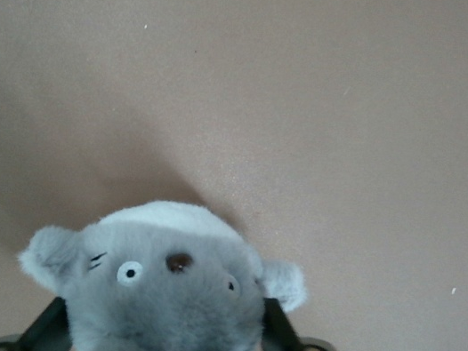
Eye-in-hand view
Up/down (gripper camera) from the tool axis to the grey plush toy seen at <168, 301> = Up.
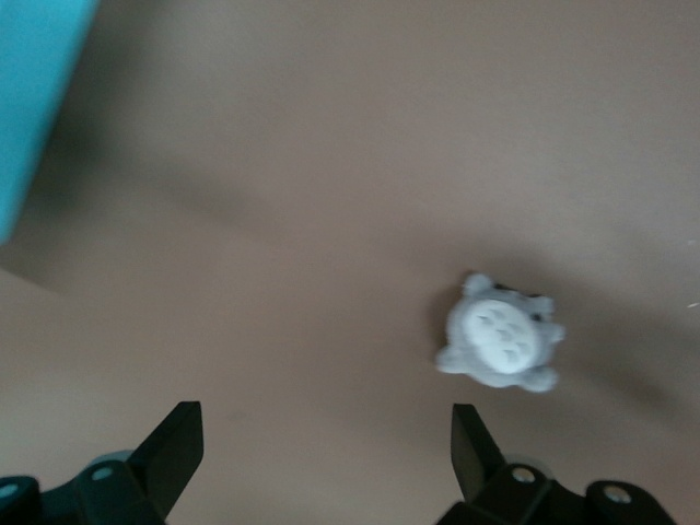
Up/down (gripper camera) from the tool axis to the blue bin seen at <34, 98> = Up.
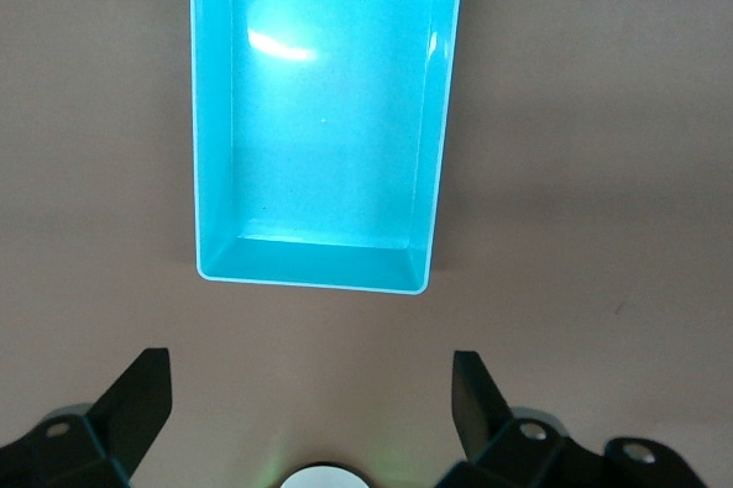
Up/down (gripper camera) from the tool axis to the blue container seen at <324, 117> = Up.
